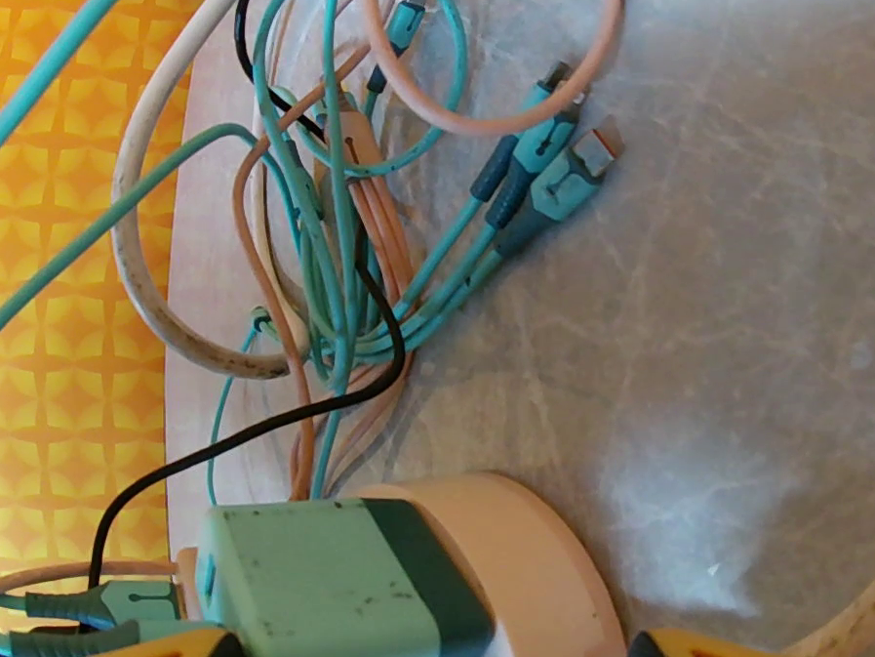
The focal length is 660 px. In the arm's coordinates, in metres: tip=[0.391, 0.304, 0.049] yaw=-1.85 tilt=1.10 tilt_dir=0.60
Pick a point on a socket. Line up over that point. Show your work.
Socket: at (519, 556)
Where the gripper would land: (638, 584)
Error right in the picture ~ -0.015 m
Error up in the picture ~ 0.007 m
Picture right, in the arm's axes = (cos(yaw), sin(yaw)) = (cos(-1.85), sin(-1.85)) = (-0.276, -0.961)
Picture up, in the arm's axes = (-sin(yaw), cos(yaw)) = (0.961, -0.276)
Move = error right * picture right + error up * picture up = -0.015 * (-0.276, -0.961) + 0.007 * (0.961, -0.276) = (0.011, 0.012) m
Goal = tip + move = (0.391, 0.304) + (0.011, 0.012) = (0.402, 0.316) m
Distance to move = sqrt(0.011**2 + 0.012**2) = 0.016 m
Already lined up (within 0.02 m)? 0.016 < 0.02, so yes
